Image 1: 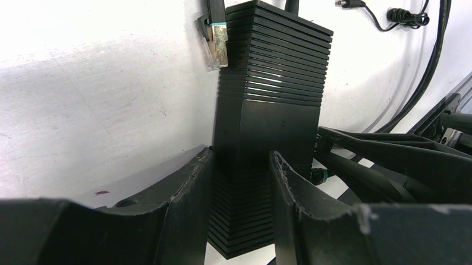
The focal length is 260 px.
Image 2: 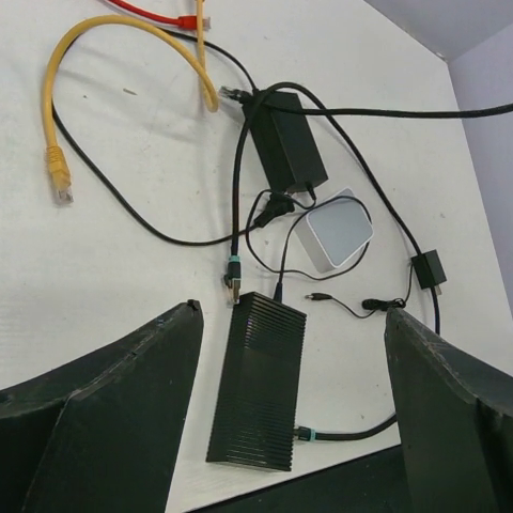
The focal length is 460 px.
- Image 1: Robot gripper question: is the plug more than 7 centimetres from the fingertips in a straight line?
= yes
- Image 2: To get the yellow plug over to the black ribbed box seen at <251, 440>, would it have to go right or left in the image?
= right
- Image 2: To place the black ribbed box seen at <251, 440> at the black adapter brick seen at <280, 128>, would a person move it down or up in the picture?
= up
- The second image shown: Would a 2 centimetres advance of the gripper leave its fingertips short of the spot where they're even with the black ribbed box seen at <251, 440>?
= yes
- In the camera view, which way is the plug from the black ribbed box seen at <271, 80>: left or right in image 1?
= right
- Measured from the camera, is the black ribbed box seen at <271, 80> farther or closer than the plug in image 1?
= closer
